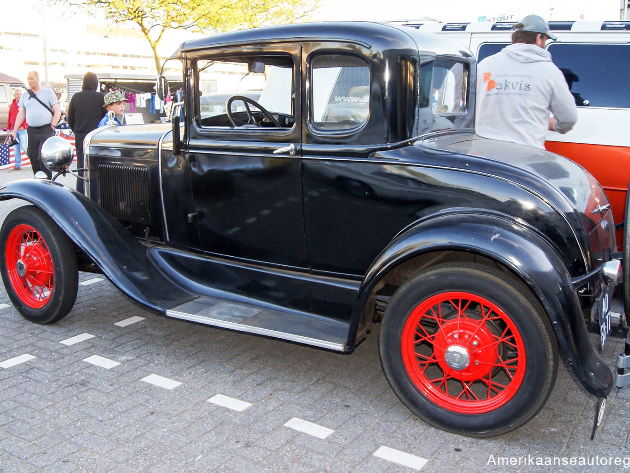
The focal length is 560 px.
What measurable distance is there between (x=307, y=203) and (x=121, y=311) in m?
1.95

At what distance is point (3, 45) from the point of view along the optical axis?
1486 inches

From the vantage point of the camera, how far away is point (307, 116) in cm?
301

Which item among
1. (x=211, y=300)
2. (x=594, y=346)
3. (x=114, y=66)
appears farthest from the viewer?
(x=114, y=66)

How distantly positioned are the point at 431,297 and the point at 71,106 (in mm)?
6629

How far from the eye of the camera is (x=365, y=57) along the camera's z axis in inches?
110

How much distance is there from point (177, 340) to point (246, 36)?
6.35ft

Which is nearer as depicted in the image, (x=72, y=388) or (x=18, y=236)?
(x=72, y=388)

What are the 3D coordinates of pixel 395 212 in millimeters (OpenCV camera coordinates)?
(408, -122, 2827)

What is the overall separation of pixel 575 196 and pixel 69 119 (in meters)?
6.96

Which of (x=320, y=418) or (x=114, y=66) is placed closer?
(x=320, y=418)

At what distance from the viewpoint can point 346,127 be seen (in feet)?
9.65

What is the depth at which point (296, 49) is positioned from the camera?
2.99 metres

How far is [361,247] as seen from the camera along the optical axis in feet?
9.76

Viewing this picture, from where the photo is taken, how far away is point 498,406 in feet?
8.26

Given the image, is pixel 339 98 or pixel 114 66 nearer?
pixel 339 98

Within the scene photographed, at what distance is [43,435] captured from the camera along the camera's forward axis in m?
2.63

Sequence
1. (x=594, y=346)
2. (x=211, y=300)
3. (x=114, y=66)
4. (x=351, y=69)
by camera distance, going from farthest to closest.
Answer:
1. (x=114, y=66)
2. (x=211, y=300)
3. (x=351, y=69)
4. (x=594, y=346)

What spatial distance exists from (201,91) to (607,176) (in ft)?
11.1

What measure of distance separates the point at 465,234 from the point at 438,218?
20 centimetres

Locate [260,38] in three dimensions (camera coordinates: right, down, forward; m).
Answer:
(-0.30, -1.08, 3.10)

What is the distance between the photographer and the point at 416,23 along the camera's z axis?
219 inches

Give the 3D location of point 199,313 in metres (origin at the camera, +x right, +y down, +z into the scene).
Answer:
(-0.65, 0.44, 3.21)
